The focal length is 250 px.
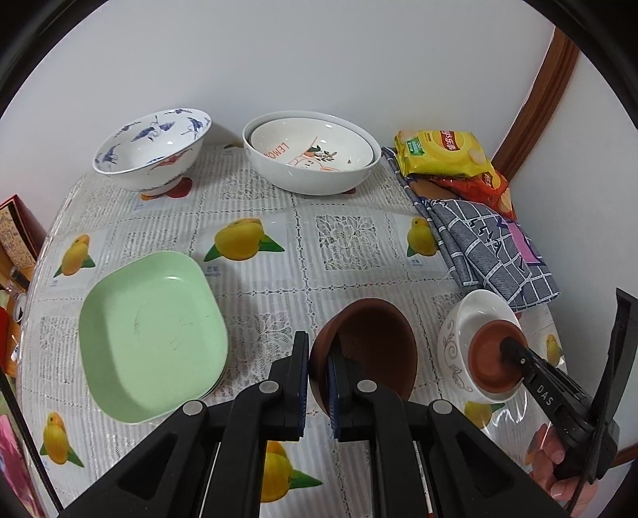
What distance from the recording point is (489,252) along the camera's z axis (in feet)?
0.841

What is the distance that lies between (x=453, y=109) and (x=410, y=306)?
0.444m

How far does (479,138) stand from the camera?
1.416 ft

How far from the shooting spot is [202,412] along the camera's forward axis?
0.207 ft

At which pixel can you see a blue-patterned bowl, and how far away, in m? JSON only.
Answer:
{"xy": [154, 148], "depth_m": 0.298}

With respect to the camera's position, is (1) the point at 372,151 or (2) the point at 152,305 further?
(1) the point at 372,151

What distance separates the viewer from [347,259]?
28.3 centimetres

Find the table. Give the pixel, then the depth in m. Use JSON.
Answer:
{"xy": [343, 239], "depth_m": 0.297}

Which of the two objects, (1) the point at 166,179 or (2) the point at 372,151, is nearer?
(1) the point at 166,179

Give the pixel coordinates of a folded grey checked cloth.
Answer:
[491, 247]

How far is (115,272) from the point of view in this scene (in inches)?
6.98

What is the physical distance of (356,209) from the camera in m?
0.318

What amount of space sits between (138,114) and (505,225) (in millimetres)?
666

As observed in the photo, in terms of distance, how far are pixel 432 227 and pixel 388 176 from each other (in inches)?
5.21

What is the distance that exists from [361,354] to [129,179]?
303 mm

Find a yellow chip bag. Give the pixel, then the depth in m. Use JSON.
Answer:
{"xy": [443, 154], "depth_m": 0.344}

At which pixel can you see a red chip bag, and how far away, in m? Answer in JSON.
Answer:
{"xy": [489, 187], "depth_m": 0.364}

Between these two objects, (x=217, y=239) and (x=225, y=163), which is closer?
(x=217, y=239)

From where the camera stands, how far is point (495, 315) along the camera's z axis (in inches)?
8.96

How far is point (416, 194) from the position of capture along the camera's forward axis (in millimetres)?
372

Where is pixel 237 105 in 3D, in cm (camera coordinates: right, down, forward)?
(-12.9, -28.7, 32.1)

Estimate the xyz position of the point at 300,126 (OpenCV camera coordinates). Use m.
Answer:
(-0.025, -0.253, 0.356)

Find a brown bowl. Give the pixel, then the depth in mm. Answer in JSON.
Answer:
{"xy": [371, 351], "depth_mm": 139}
